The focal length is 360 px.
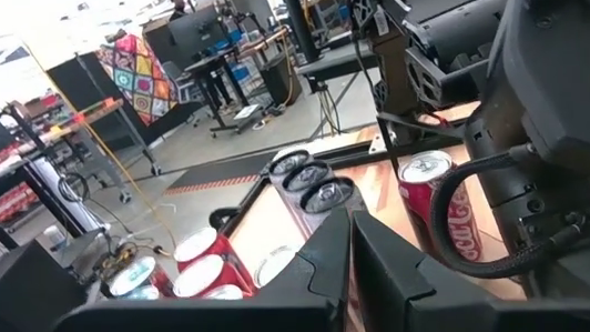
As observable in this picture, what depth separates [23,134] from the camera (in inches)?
123.04

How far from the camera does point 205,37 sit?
4247mm

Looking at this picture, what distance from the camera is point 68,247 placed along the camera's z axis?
3.302 metres

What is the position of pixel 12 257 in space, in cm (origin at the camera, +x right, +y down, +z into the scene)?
(-170.1, 54.9, 226.5)

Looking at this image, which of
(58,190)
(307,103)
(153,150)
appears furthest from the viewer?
(153,150)

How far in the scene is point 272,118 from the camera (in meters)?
4.517

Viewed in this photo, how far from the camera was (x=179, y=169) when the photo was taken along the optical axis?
4.316 m

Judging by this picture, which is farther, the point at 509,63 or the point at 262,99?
the point at 262,99

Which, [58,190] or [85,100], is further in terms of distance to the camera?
[85,100]

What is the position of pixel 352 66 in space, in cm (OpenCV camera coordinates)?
(18.4, -32.0, 113.8)

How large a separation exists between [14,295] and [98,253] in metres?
1.109

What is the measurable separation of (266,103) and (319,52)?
3.617m

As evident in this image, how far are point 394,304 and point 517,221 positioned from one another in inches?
5.80

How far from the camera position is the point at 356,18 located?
1.429 feet

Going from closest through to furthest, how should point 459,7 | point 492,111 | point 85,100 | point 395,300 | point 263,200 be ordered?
point 395,300, point 492,111, point 459,7, point 263,200, point 85,100

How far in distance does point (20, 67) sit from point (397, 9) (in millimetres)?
5514

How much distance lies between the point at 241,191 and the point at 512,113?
9.791 ft

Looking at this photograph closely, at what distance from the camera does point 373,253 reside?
0.252 ft

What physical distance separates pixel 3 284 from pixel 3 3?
3.848 meters

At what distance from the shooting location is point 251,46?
482.5 centimetres

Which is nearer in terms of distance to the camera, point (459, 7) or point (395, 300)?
point (395, 300)

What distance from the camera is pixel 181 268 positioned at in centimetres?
41.4

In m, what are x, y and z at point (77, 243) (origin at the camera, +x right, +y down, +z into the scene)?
(-1.939, 0.692, 3.313)
